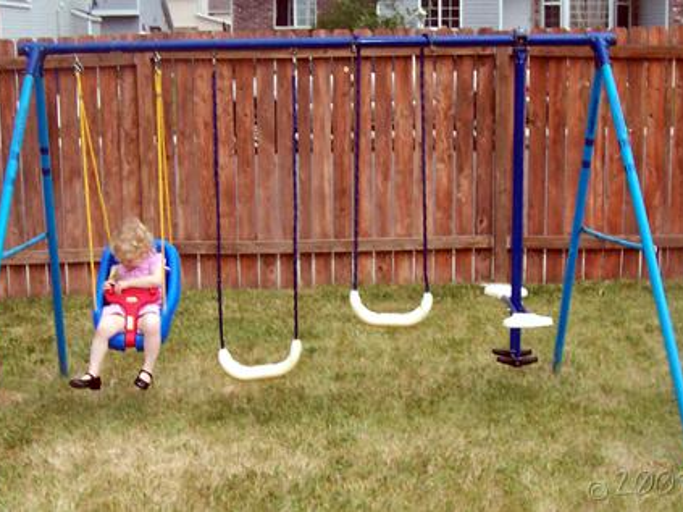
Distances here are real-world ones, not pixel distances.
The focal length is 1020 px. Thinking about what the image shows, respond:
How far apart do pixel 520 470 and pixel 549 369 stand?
160 centimetres

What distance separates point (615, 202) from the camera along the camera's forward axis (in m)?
7.84

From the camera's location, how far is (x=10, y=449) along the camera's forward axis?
4598 millimetres

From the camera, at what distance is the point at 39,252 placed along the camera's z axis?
25.7ft

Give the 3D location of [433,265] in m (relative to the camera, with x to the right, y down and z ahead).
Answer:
(0.72, 0.08, 7.91)

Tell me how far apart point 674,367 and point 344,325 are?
9.79 feet

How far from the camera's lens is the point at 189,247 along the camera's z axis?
25.6ft

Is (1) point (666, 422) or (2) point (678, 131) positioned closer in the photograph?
(1) point (666, 422)

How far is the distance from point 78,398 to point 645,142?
15.5ft

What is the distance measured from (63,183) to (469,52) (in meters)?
3.20

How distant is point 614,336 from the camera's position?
20.9 feet

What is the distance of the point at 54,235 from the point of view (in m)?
5.41

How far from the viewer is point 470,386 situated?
17.6 ft

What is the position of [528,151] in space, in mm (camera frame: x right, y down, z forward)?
(1437, -806, 7779)

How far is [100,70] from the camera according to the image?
771cm

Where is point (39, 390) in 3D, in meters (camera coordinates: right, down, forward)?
(-1.61, 0.72, 5.54)

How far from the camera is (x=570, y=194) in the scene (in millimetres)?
7842

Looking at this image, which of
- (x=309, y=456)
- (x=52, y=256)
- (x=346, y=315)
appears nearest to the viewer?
(x=309, y=456)

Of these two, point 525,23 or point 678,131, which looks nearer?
point 678,131

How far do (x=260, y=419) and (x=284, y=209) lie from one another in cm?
308

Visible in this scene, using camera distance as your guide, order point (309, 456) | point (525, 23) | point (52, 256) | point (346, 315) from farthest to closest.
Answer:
1. point (525, 23)
2. point (346, 315)
3. point (52, 256)
4. point (309, 456)

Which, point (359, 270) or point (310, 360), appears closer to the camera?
point (310, 360)

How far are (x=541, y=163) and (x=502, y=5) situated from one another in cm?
1531
